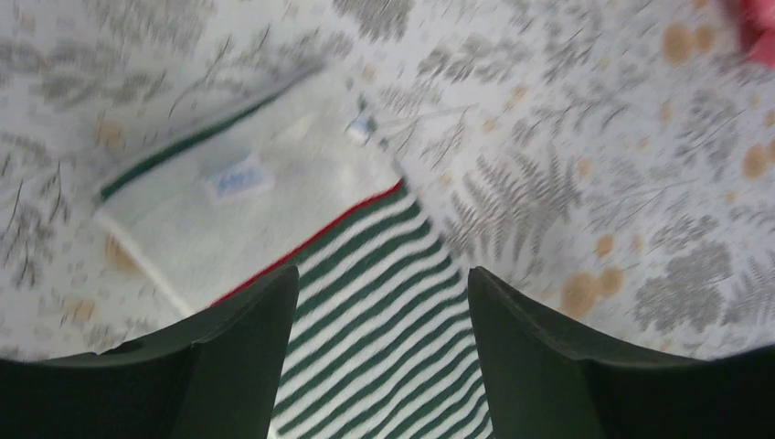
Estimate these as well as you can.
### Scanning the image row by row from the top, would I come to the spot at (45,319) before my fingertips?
No.

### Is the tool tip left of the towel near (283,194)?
No.

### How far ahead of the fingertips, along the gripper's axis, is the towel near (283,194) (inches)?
4.3

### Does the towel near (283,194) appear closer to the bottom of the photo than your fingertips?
No.

